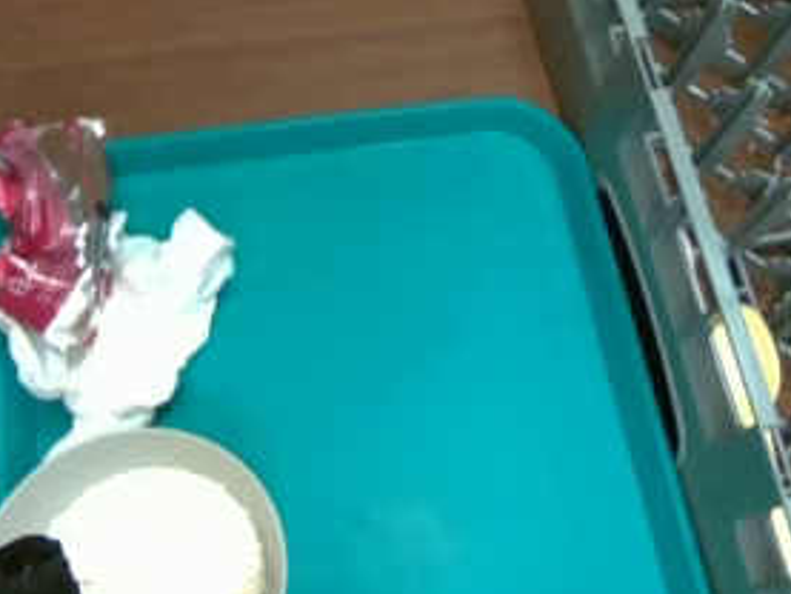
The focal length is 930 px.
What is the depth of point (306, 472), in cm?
43.4
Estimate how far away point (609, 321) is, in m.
0.480
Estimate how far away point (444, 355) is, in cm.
46.7
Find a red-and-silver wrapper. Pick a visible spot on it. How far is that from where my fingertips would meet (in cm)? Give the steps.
Where the fingertips would meet: at (510, 588), depth ≈ 9.5 cm
Red-and-silver wrapper: at (38, 161), depth ≈ 41.2 cm
Forward = object depth - fingertip depth = 41.2 - 9.5 = 31.7 cm
Right of the fingertips ≈ -21.4 cm
Down from the fingertips ≈ -7.8 cm
Straight-line distance = √(forward² + right² + down²) = √(31.7² + (-21.4)² + (-7.8)²) = 39.0 cm
